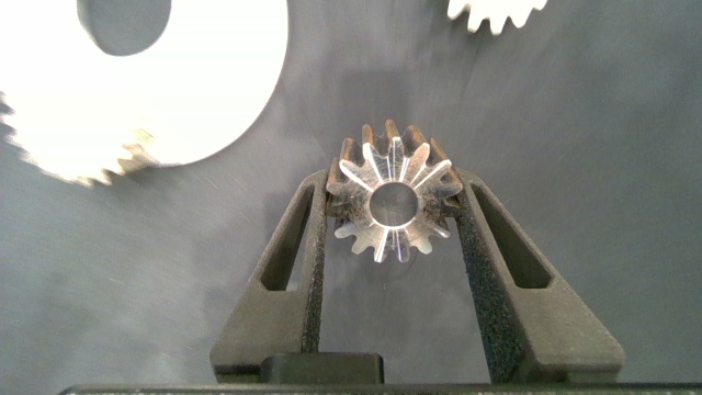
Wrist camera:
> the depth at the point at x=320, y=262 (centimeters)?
8.8
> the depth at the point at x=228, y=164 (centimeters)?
17.2
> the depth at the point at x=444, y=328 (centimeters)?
19.7
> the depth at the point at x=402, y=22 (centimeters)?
15.1
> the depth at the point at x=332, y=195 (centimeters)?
11.1
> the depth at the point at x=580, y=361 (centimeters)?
6.1
